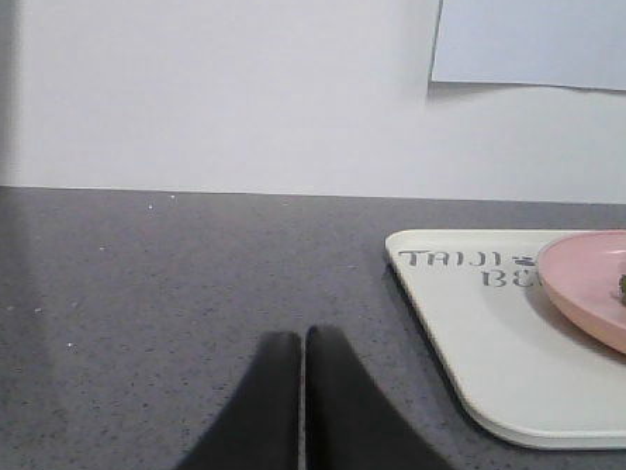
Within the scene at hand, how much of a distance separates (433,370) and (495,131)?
1.192 feet

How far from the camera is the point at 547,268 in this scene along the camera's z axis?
1.562 feet

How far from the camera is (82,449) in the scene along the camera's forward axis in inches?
12.01

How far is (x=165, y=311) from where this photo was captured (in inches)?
17.15

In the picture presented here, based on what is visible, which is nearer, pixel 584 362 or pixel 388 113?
pixel 584 362

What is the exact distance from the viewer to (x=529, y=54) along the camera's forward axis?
25.64 inches

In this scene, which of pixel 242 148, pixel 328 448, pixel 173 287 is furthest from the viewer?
pixel 242 148

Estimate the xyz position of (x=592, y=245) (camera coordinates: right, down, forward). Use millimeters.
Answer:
(205, 7, 519)

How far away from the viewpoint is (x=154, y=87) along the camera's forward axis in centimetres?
65.3

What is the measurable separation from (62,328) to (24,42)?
0.346 m

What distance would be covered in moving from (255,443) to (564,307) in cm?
37.6

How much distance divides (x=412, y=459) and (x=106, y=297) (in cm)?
39.7

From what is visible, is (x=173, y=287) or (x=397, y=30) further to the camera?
(x=397, y=30)

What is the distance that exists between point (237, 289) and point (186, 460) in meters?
0.395

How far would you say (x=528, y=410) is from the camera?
1.150ft

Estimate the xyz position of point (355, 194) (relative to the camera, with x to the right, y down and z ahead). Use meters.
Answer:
(0.042, -0.041, 0.700)

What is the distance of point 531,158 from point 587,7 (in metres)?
0.148

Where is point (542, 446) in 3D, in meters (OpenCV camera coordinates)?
(0.103, 0.095, 0.323)

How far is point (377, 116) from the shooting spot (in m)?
0.673

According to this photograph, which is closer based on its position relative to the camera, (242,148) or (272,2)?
(272,2)

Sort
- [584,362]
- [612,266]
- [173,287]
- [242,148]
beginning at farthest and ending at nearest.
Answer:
[242,148] → [612,266] → [173,287] → [584,362]

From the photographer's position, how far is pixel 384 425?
0.282 feet

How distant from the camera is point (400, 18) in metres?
0.641
